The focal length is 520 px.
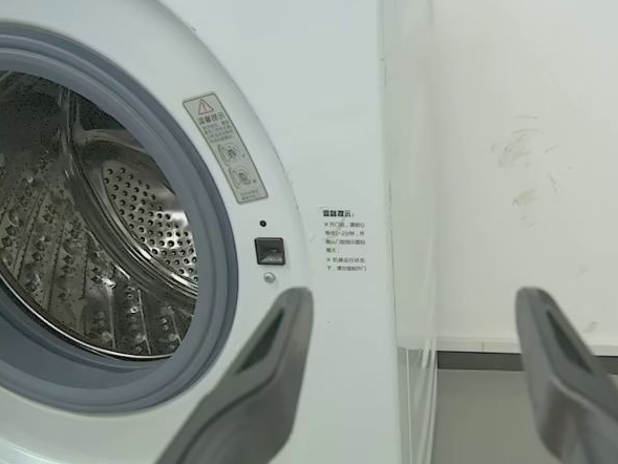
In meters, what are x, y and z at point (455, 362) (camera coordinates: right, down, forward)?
(0.306, 0.274, 1.052)

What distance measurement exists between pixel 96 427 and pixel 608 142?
85.8 centimetres

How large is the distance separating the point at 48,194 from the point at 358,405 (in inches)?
22.54

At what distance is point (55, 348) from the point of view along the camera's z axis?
613 millimetres

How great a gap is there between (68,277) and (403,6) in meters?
0.620

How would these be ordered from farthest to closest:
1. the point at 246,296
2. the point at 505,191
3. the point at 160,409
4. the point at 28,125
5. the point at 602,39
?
the point at 505,191, the point at 602,39, the point at 28,125, the point at 160,409, the point at 246,296

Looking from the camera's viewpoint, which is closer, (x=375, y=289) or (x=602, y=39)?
(x=375, y=289)

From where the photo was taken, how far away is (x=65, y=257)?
31.59 inches

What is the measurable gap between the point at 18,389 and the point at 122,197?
41.6cm

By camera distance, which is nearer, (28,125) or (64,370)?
(64,370)

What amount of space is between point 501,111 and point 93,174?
2.230ft

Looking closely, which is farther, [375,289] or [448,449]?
[448,449]

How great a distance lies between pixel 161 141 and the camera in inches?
16.53

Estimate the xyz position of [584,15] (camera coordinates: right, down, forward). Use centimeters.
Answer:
(44.1, -35.3, 80.0)

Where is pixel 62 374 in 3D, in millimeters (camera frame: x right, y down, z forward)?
(-244, 144, 562)

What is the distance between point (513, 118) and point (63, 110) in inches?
27.07

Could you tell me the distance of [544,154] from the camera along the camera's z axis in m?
0.881

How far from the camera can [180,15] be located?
36.5 centimetres

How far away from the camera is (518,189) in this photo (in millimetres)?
912

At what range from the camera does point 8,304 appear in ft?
2.042

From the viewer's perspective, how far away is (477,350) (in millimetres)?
1020

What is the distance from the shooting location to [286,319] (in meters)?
0.101

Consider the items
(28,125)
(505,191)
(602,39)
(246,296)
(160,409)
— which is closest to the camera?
(246,296)
